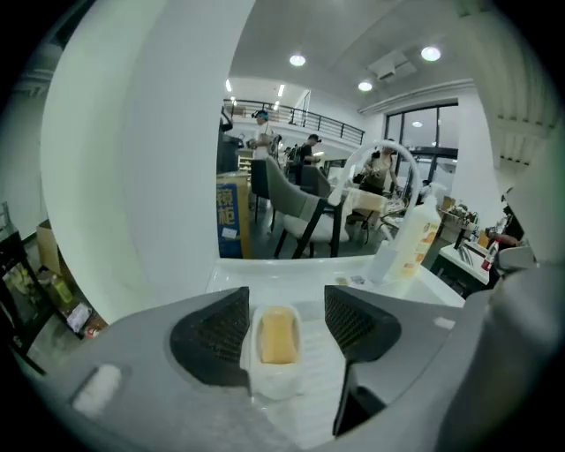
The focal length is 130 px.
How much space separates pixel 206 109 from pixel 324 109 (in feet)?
20.87

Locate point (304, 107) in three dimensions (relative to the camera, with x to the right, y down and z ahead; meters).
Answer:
(0.830, -4.595, 4.266)

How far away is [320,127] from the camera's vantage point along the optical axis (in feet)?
15.31

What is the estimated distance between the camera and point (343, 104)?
4212 millimetres

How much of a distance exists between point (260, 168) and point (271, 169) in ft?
2.61

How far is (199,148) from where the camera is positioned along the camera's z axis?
0.526ft

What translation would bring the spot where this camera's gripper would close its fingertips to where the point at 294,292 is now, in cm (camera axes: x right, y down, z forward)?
(1.7, 10.2, 16.7)

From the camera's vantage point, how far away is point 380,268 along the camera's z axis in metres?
0.31

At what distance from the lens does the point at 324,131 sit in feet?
15.60

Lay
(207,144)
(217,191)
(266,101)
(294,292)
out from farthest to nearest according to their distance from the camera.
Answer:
(266,101)
(217,191)
(294,292)
(207,144)

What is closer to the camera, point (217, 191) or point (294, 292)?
point (294, 292)

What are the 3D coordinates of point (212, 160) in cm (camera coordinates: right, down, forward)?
(-13.7, -12.2, 22.7)

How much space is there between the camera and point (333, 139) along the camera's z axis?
485.7cm

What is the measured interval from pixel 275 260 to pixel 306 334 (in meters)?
0.18

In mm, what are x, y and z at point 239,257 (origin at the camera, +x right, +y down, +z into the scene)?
(-215, 170, 631)

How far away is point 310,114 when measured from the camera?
4.41 metres

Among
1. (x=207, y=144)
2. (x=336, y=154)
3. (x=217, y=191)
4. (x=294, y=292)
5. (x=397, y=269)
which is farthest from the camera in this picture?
(x=336, y=154)

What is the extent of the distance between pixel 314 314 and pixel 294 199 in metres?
0.46

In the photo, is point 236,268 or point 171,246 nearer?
point 171,246

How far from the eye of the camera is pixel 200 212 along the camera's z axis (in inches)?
8.08

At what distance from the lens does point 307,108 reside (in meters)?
4.28

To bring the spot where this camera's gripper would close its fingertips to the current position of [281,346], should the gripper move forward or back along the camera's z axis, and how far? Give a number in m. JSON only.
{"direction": "forward", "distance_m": 0.063}

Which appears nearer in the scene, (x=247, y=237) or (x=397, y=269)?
(x=397, y=269)

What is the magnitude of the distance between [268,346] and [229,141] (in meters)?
1.45

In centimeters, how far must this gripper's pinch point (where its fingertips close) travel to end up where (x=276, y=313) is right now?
15.7

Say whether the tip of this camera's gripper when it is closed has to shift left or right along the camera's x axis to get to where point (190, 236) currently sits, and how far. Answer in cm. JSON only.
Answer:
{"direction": "left", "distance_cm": 14.1}

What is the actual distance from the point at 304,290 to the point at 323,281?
0.06 m
